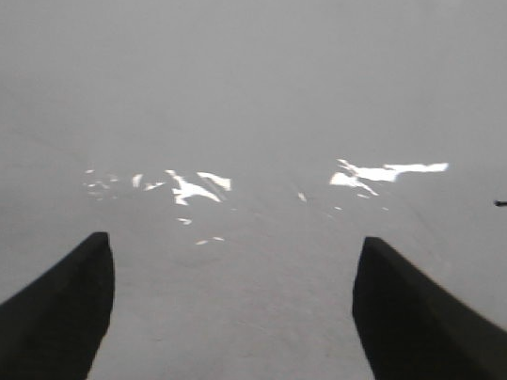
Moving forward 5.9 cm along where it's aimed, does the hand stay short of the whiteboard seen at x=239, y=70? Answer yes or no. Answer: Yes
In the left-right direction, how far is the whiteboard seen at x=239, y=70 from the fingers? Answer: Right by 0.3 cm
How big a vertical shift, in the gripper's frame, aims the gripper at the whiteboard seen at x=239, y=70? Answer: Up by 2.0 cm
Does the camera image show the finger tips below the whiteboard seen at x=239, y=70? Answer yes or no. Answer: Yes
